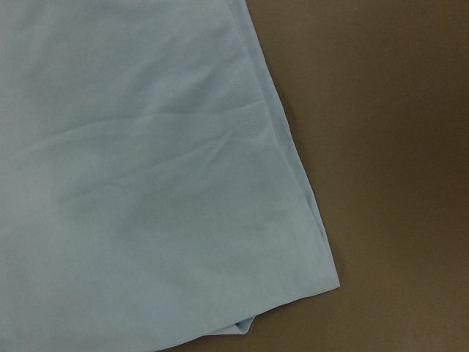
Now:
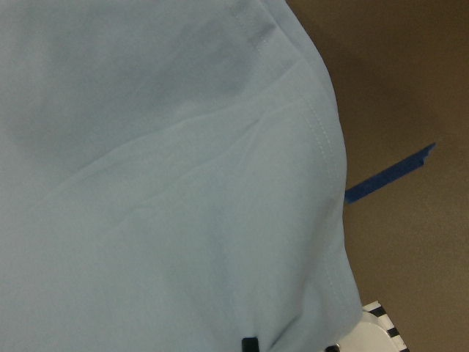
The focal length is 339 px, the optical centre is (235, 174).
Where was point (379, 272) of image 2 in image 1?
out of view
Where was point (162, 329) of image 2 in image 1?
out of view
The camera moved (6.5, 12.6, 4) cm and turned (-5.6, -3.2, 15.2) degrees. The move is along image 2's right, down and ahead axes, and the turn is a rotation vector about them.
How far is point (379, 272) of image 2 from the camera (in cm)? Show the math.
In image 1: out of view, so can't triangulate
Estimated depth ≈ 24.2 cm
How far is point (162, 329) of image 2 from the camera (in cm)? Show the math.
In image 1: out of view, so can't triangulate
Estimated depth ≈ 23.8 cm
